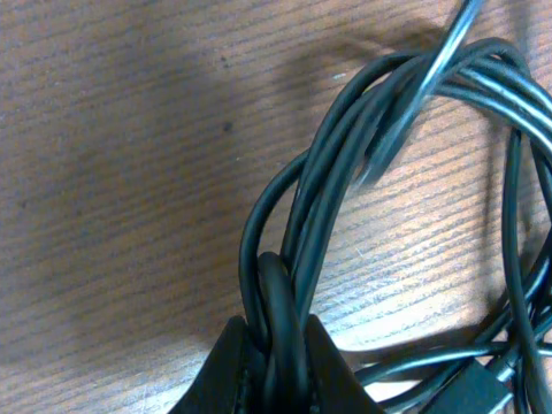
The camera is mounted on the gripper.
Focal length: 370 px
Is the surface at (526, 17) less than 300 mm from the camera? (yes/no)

yes

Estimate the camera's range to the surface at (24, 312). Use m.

0.112 m.

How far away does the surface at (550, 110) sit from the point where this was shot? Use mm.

Roughly 119 mm.

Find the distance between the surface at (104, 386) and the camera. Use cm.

That's 11.6 cm.

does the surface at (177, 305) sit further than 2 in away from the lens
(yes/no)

yes

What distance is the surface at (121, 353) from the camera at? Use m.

0.117 m.

